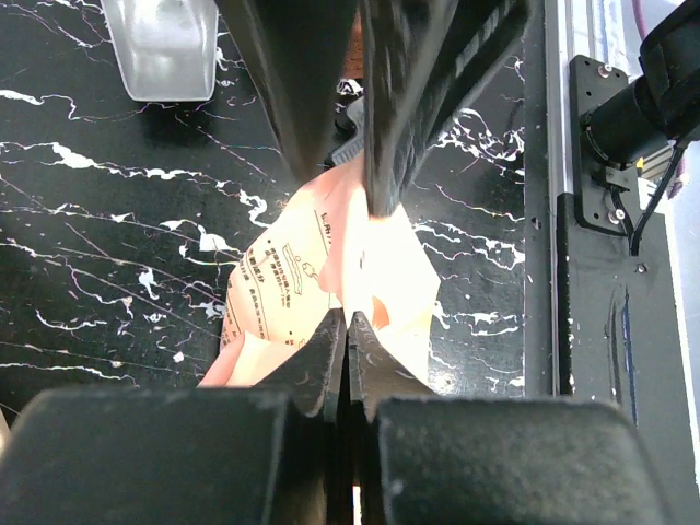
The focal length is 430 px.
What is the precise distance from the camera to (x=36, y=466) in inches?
1.18

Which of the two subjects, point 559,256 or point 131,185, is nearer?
point 131,185

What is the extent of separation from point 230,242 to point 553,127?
347 mm

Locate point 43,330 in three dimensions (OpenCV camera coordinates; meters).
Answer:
(-0.187, 0.039, 0.256)

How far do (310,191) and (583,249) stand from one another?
304 mm

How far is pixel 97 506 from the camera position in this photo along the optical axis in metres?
0.029

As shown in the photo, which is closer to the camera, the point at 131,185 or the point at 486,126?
the point at 131,185

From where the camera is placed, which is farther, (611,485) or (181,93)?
(181,93)

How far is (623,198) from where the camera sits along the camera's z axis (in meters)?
0.406

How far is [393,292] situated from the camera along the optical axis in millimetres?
189

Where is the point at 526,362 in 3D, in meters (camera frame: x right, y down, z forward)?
(0.143, 0.078, 0.346)

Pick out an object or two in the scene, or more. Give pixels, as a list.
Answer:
- pink bag [329, 263]

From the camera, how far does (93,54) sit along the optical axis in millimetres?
313

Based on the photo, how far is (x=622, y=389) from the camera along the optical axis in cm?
35.7

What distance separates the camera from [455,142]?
0.384 meters

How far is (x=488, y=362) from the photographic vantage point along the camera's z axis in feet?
1.092

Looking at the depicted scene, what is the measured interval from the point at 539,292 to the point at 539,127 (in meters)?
0.177

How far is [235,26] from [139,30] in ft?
0.861
